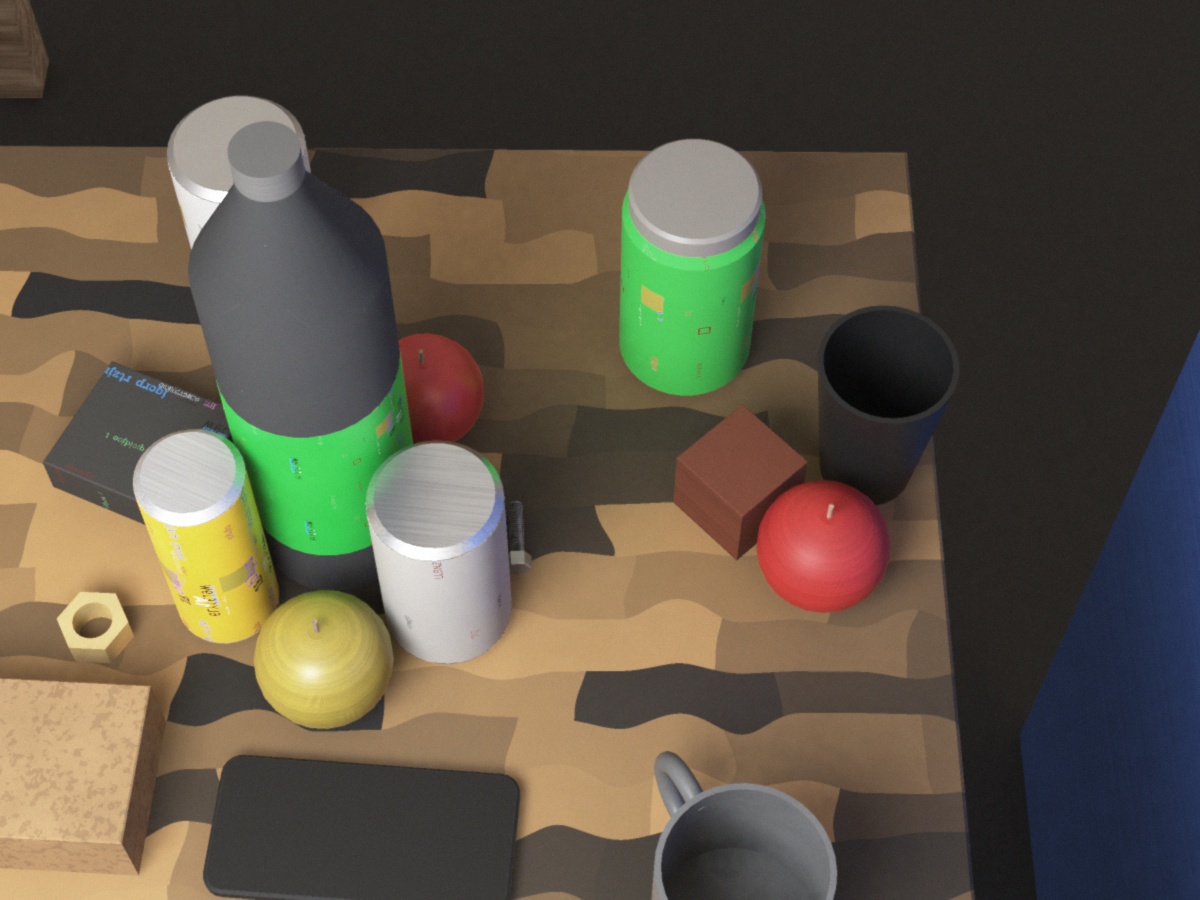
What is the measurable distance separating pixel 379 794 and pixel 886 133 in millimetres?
1558

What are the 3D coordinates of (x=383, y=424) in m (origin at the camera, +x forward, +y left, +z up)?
(0.992, 0.103, 0.012)

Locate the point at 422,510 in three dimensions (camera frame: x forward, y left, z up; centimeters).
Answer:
(98.6, 8.4, -2.9)

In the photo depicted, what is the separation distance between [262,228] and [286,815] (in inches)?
12.35

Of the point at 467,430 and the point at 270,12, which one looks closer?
the point at 467,430

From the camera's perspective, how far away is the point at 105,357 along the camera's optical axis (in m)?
1.176

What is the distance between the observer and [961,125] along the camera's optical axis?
2432 millimetres

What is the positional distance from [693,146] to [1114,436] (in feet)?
4.106

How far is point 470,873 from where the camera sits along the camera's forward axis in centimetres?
101.2

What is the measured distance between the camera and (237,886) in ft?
3.306

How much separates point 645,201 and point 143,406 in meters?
0.298

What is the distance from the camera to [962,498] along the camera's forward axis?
2172 millimetres

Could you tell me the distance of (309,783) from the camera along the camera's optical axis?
3.397 ft

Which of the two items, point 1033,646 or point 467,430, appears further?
point 1033,646

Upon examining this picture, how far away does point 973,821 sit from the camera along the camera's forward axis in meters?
1.988

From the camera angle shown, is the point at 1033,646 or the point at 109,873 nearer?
the point at 109,873

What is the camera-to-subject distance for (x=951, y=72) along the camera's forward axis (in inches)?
97.39
